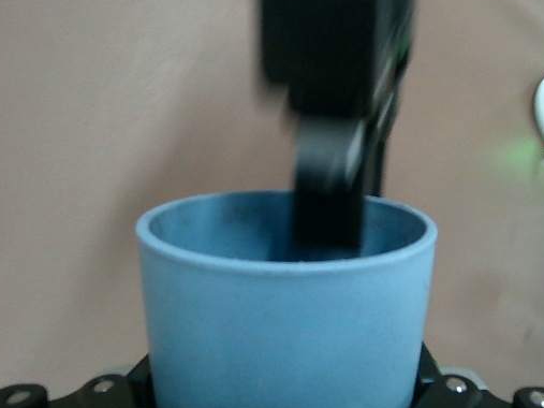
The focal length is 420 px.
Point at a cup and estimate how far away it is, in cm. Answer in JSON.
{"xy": [285, 344], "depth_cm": 9.0}
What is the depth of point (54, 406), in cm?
10.6
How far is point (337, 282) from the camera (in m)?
0.089
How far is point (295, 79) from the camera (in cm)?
12.3
